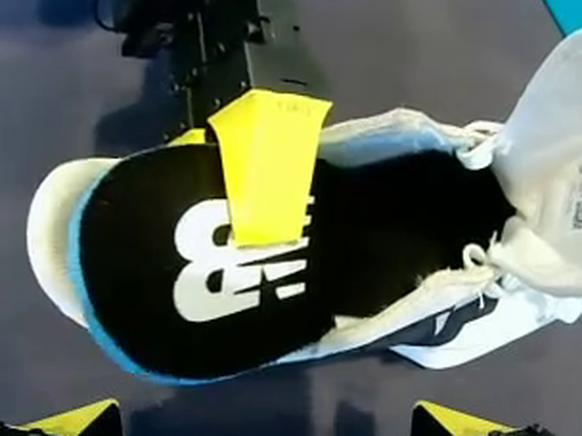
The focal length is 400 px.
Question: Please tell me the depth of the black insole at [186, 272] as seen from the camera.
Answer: That's 9.0 cm.

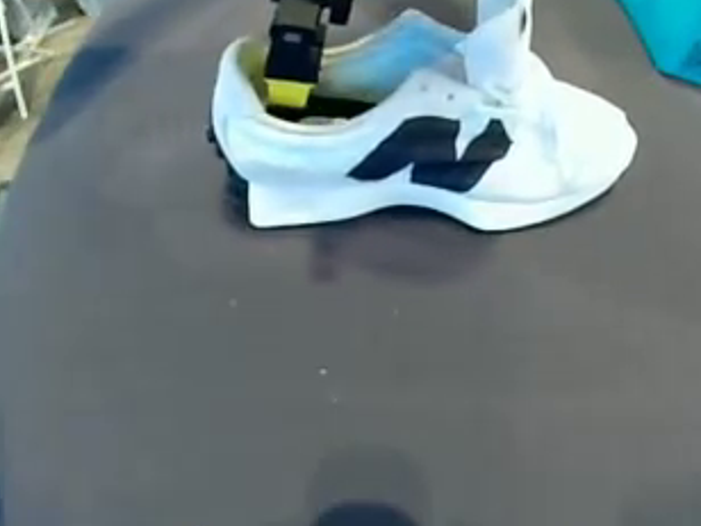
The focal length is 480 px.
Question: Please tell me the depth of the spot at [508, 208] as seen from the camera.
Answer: That's 30.7 cm.

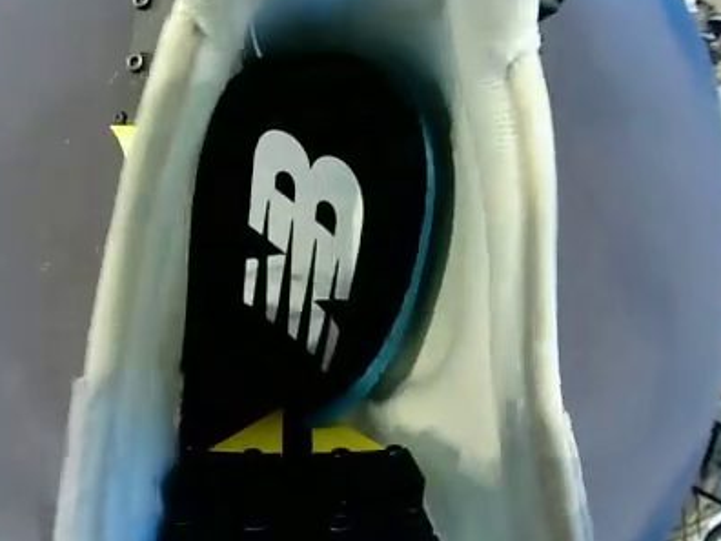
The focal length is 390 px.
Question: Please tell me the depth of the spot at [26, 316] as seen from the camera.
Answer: That's 11.6 cm.

